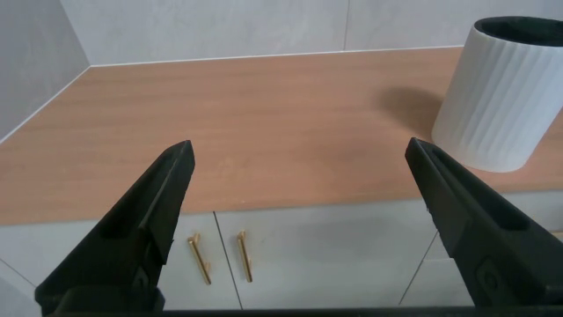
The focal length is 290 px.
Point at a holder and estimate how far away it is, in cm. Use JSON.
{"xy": [497, 92], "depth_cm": 39.2}
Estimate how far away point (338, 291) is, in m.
0.68
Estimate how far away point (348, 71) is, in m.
0.79
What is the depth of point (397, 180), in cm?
44.4
